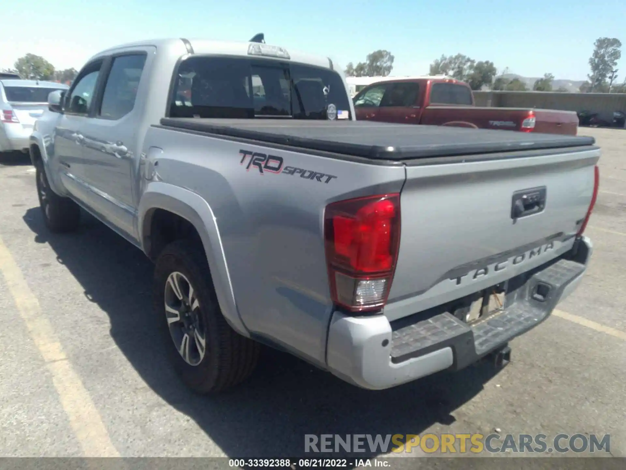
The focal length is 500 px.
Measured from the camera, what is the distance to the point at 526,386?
316cm

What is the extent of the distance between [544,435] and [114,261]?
13.4 ft

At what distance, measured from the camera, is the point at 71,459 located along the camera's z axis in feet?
8.11

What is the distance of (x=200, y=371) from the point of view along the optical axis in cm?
284

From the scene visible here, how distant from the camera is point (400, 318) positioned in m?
2.14

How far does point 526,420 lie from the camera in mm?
2850

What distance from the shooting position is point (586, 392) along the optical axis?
312cm

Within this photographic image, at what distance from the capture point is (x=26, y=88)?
36.4 ft

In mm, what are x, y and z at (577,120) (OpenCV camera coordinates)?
(4821, -2091, 9211)

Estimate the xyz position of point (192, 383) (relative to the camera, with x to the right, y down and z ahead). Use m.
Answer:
(-0.70, 0.86, 2.92)

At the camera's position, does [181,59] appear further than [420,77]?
No

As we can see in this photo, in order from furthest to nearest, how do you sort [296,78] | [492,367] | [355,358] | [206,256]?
[296,78] > [492,367] > [206,256] > [355,358]

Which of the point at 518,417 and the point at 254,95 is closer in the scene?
the point at 518,417

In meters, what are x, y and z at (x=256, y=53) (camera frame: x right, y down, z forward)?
(-0.44, -1.39, 3.87)

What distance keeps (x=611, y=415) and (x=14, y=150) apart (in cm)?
1164

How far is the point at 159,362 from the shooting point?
10.9 feet

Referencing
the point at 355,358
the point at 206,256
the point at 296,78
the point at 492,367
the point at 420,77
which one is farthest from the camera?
the point at 420,77

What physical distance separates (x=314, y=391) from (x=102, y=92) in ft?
9.64

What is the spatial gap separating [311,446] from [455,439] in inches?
30.5

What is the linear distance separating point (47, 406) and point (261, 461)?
1.29 m

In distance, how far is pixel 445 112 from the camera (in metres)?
9.55

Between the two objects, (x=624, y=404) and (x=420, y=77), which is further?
(x=420, y=77)

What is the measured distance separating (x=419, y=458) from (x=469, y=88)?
1066 centimetres
